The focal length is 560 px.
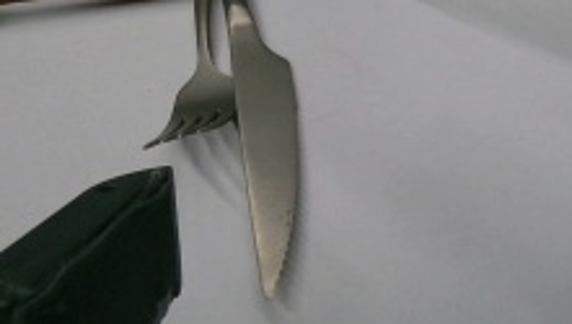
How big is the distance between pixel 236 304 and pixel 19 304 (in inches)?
3.78

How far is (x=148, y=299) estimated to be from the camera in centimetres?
8.3

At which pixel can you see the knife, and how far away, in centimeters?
(262, 117), 19.0 centimeters

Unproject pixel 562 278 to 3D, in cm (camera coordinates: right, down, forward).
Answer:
(6.9, 2.9, 13.3)

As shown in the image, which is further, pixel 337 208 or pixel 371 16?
pixel 371 16

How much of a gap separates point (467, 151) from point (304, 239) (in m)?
0.055

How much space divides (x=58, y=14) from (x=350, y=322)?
0.203 metres

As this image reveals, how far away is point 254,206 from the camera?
0.168 metres

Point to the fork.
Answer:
(203, 94)

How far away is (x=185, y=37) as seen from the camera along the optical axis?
0.236 m

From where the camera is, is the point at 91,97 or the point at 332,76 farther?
the point at 91,97

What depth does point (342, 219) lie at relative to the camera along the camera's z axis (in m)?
0.161

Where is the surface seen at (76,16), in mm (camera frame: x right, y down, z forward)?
(-91, -64, 265)

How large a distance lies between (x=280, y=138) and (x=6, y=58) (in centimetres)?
13.9

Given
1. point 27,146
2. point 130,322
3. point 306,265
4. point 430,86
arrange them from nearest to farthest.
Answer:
1. point 130,322
2. point 306,265
3. point 430,86
4. point 27,146

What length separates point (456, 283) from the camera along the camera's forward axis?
0.459ft

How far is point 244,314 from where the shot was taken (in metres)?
0.151

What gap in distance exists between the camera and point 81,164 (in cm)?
20.3

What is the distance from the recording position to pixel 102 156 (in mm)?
202
